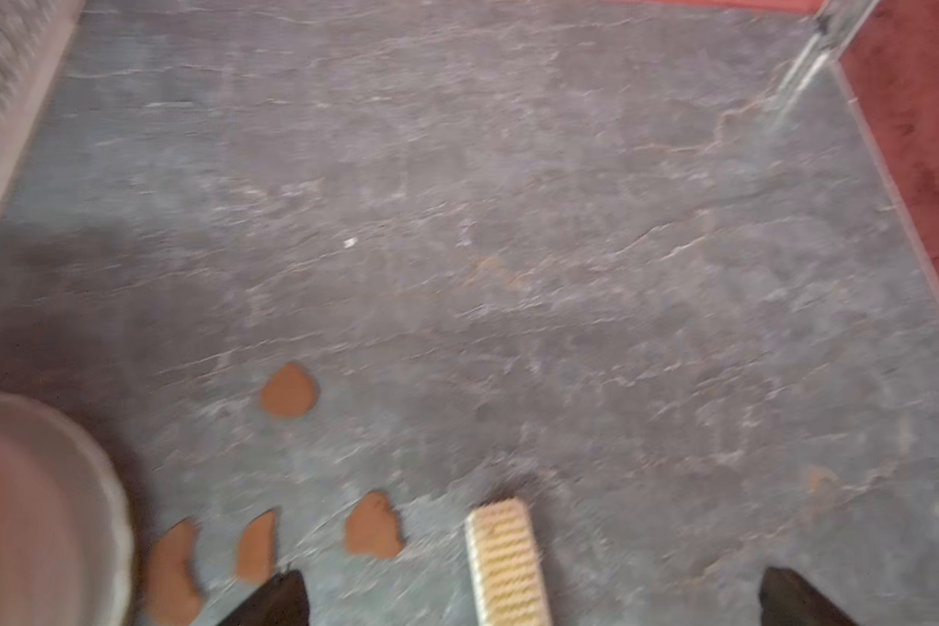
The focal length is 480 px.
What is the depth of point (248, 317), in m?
0.309
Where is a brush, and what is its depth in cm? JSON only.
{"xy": [514, 606], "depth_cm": 23.4}
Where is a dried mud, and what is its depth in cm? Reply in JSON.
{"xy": [374, 524], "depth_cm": 26.6}
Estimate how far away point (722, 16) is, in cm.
49.4
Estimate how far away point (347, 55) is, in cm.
41.5
